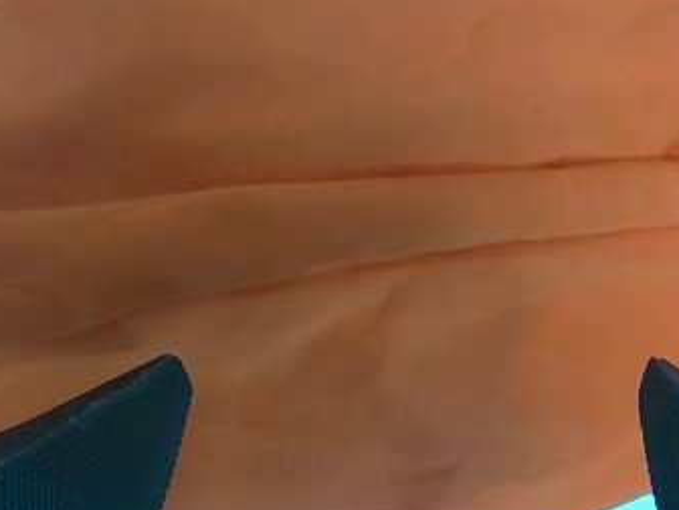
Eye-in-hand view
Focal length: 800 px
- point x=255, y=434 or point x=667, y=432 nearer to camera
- Point x=667, y=432
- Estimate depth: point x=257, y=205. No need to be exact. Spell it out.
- One hundred sixty-three millimetres
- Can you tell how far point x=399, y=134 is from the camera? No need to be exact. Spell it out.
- One hundred seventy-eight millimetres
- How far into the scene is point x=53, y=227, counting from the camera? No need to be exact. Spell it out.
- One hundred fifty-one millimetres
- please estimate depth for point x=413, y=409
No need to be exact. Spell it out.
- One hundred ninety-six millimetres
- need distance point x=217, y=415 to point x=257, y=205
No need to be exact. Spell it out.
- Forty-nine millimetres
